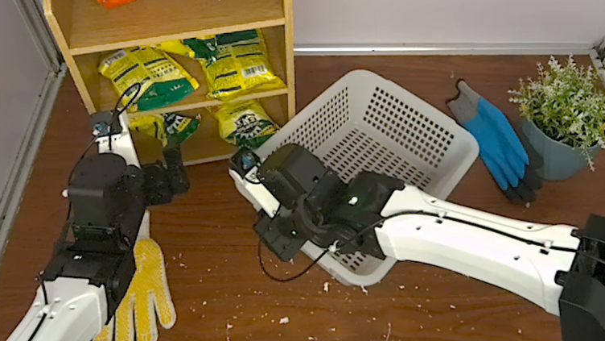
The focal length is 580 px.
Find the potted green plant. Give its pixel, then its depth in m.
(569, 114), 0.914 m
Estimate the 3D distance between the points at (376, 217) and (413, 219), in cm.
3.7
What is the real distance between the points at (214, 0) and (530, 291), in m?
0.57
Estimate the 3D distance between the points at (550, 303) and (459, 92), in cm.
66.2
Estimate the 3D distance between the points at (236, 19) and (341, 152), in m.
0.34
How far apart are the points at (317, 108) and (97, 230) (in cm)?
45.1
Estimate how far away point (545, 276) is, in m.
0.48
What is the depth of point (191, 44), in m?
0.91
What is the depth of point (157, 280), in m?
0.92
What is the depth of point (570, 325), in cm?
46.6
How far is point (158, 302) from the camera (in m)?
0.89
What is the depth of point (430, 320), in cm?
87.7
